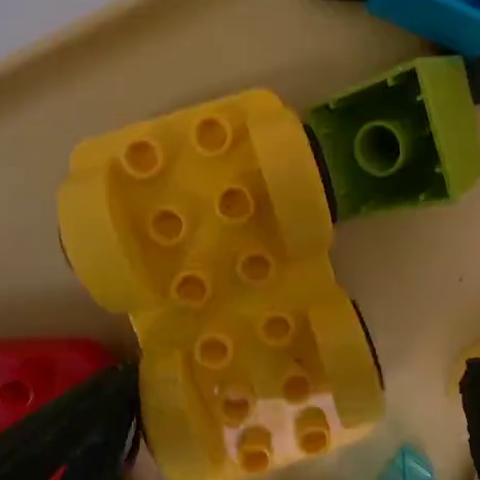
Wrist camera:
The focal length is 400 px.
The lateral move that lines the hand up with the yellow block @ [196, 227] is 1in to the left.
